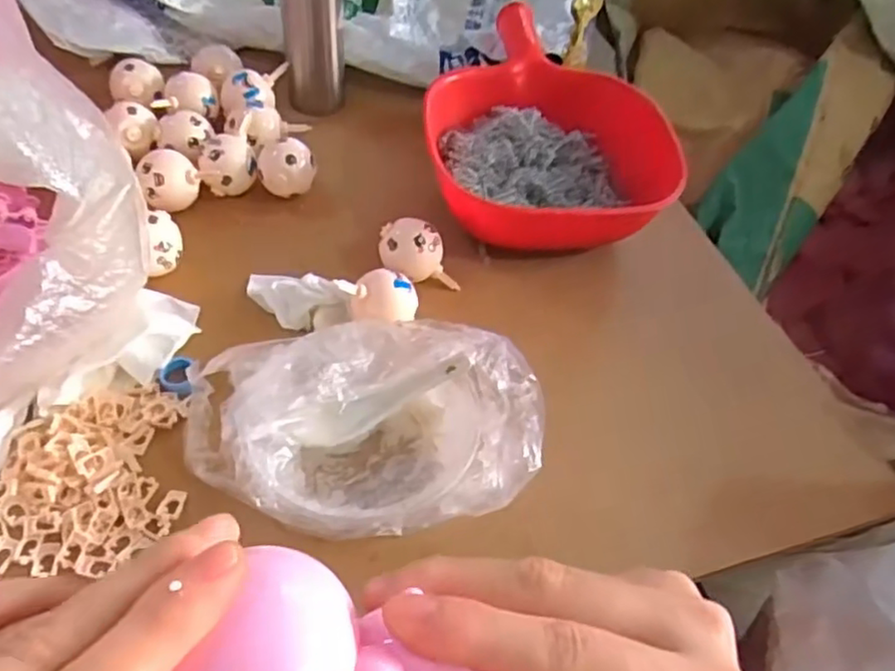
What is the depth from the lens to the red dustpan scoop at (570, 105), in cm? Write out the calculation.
Edges: (453, 71), (629, 236)
Real size across the line of sight: about 21.8 cm
Apparent size = sqrt((629 - 453)^2 + (236 - 71)^2) = 241 px
Focal length: about 660 px
Distance = focal length * real size / apparent size = 660 * 21.8 / 241 = 59.7 cm
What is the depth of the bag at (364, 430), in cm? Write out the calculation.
Edges: (184, 433), (544, 433)
Real size across the line of sight: about 23.3 cm
Apparent size = 544 - 184 = 360 px
Distance = focal length * real size / apparent size = 660 * 23.3 / 360 = 42.7 cm
